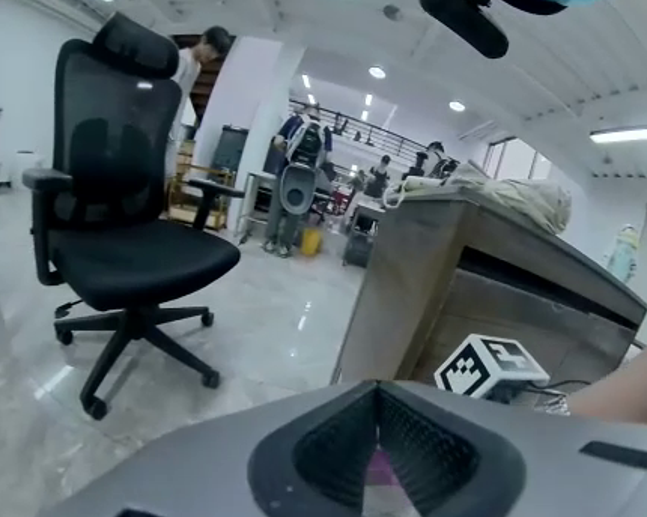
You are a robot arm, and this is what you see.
The surface at (x=552, y=377) and the surface at (x=306, y=229) differ in depth, and the closer of them is the surface at (x=552, y=377).
From where the picture was taken, the surface at (x=295, y=241) is about ten feet away.
The distance from the camera to the surface at (x=340, y=248) comes out to ten feet.
Between the surface at (x=208, y=344) and the surface at (x=471, y=96), the more distant from the lens is the surface at (x=471, y=96).
A string stretched from the surface at (x=306, y=229) to the surface at (x=340, y=248) would measure two feet.
